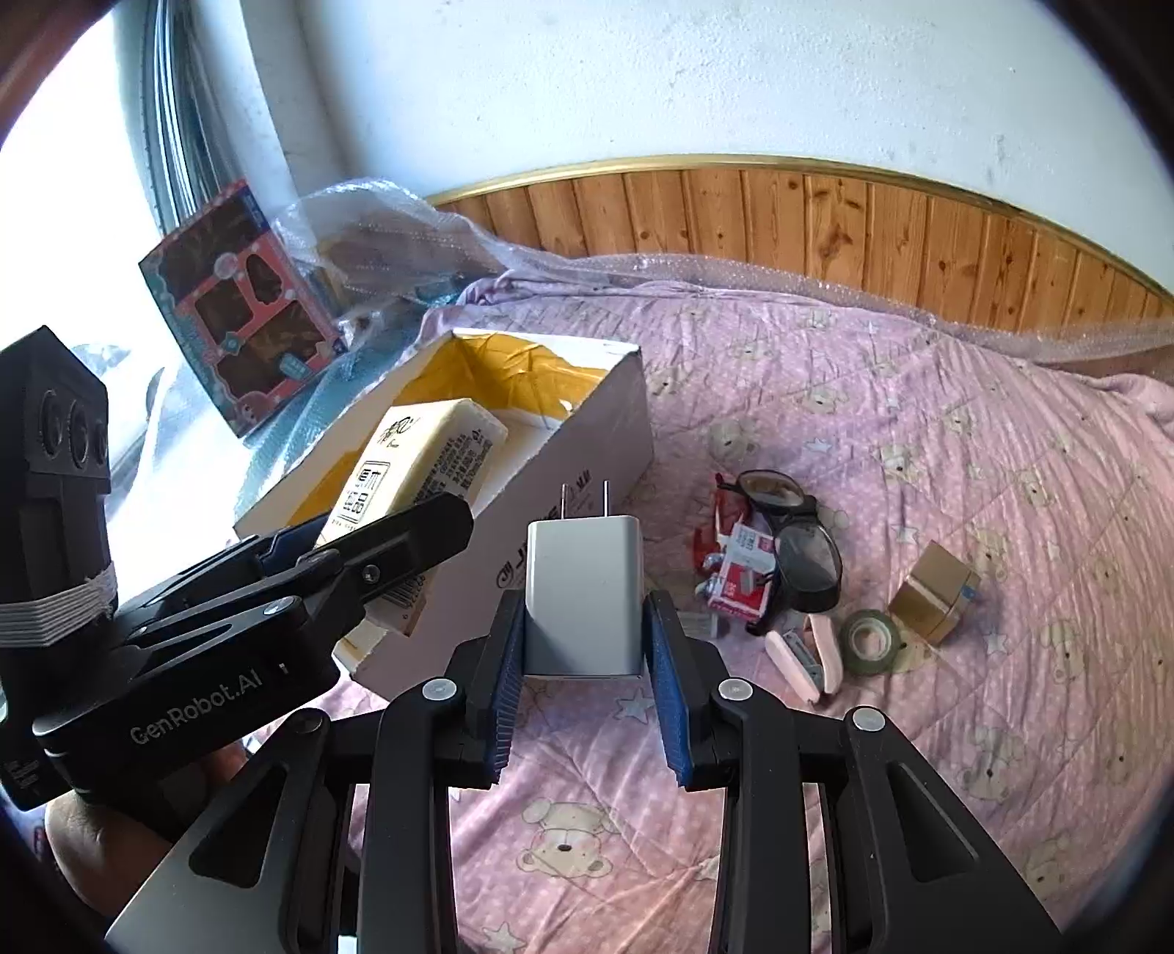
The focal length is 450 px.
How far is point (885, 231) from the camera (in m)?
0.45
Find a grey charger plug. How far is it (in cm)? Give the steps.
Pixel: (585, 595)
Edge pixels: (582, 677), (584, 518)
Size in the image = sqrt((584 - 582)**2 + (677 - 518)**2) = 159 px
Real size ~ 4.1 cm
Distance from the camera = focal length * real size / size in the image = 450 * 4.1 / 159 = 11.6 cm
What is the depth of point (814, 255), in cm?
54.1
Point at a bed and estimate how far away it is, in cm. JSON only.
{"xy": [918, 456], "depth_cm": 35.9}
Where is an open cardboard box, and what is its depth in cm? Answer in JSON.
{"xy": [588, 470], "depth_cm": 32.7}
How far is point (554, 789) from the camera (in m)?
0.24
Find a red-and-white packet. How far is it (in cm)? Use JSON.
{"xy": [745, 577], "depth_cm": 29.1}
